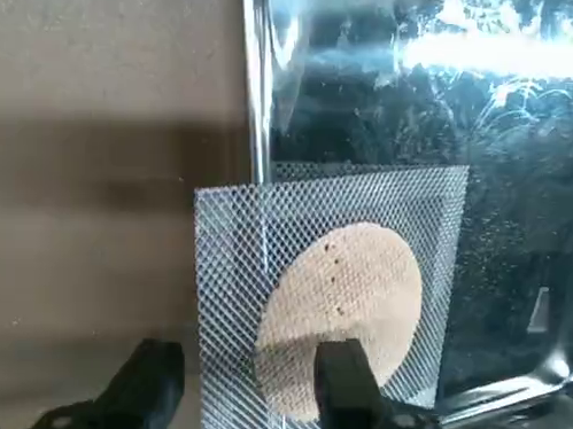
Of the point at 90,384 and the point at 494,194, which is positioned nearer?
the point at 90,384

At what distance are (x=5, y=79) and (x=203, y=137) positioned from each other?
0.205 feet

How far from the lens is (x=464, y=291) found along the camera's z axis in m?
0.21

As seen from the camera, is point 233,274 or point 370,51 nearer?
point 233,274

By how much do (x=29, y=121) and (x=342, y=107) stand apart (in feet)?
0.35

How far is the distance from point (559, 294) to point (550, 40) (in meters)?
0.13

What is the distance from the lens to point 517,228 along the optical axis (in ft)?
0.70

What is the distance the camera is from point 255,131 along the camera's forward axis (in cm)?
15.7

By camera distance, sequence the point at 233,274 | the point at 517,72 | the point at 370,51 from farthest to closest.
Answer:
1. the point at 517,72
2. the point at 370,51
3. the point at 233,274

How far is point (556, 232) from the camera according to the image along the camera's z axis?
0.22 m

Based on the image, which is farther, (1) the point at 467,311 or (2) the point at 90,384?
(1) the point at 467,311

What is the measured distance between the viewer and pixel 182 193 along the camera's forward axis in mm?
158

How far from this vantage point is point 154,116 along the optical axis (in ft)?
0.49

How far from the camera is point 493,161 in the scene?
7.75 inches

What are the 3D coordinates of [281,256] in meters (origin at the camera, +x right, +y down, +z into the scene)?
(-0.002, 0.014, 0.150)

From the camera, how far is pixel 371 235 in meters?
0.17

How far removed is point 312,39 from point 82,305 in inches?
4.96

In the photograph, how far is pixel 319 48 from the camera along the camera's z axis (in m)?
0.16

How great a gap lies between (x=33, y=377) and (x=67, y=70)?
0.360 ft

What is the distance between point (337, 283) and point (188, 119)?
78 millimetres

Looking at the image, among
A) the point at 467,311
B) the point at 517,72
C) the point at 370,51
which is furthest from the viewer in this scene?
the point at 467,311

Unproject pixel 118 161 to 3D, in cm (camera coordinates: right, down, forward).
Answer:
(-5.7, -1.8, 14.9)

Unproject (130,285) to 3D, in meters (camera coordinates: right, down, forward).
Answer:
(-0.057, 0.026, 0.161)
